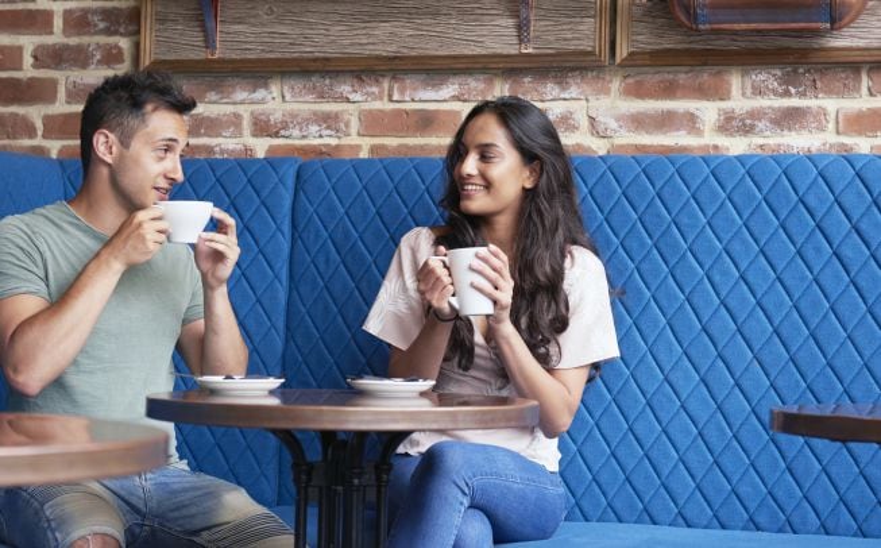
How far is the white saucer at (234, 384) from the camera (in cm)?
325.2
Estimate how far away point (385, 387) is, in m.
3.230
